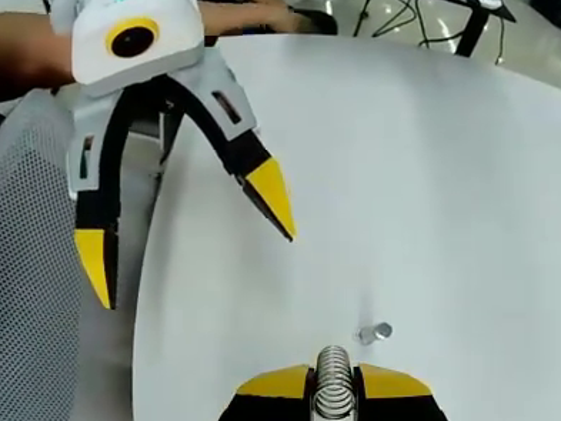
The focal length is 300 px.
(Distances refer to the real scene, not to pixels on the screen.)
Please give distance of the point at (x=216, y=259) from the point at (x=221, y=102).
143 mm or so.
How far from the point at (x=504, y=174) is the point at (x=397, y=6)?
Around 2366 mm, point to point.
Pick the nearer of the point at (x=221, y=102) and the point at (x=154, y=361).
The point at (x=221, y=102) sits closer.
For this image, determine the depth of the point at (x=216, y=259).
That's 266 mm.
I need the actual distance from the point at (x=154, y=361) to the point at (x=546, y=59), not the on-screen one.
Estimated: 3491 mm.
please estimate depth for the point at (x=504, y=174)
That's 293 mm.
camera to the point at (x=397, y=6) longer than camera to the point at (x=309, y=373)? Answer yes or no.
Yes.
